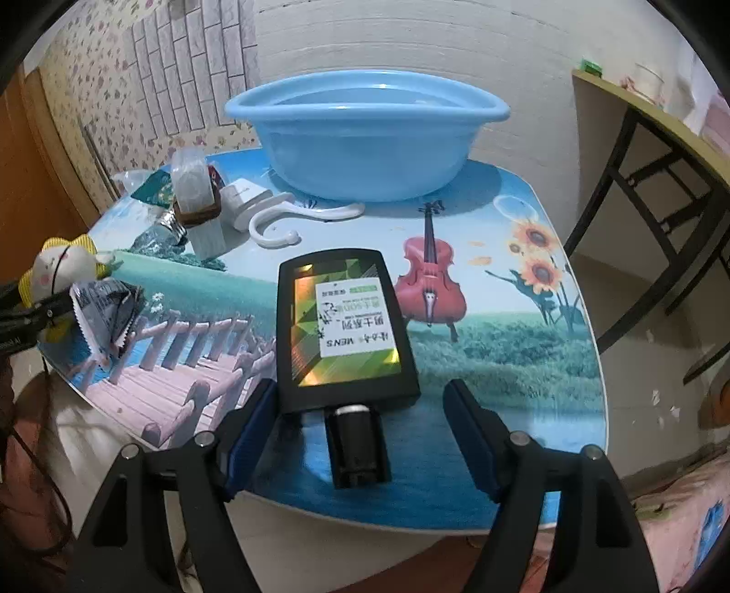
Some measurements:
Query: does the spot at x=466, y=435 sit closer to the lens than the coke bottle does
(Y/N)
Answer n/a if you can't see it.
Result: n/a
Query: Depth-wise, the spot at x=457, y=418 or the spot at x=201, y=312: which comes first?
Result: The spot at x=457, y=418
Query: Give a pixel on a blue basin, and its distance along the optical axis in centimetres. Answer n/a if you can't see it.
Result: x=365, y=151, 16.6 centimeters
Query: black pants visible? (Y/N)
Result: N
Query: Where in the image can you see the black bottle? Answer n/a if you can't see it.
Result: x=347, y=324
